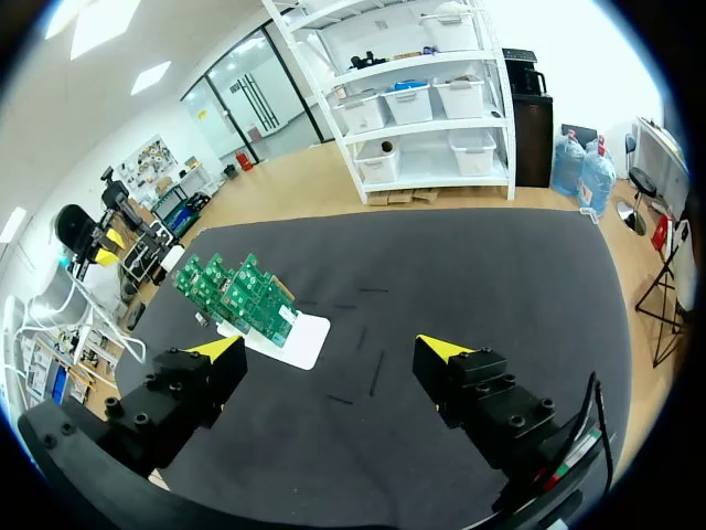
**Tell me how far it is between the surface at (393,396) and the surface at (139,286). Report lengths in centimeters. Digits only.**
430.1

**Tell me the distance between the camera and the surface at (215,374). Report lengths in centimeters. Digits only.**
7.2

**Next: the surface at (471,373) or the surface at (491,93), which is closer to the camera?**
surface at (471,373)

**Not the pixel distance, the real one: how far is the surface at (491,93) from the surface at (215,374)? Report lengths in centimeters. Digits only.**
189.6

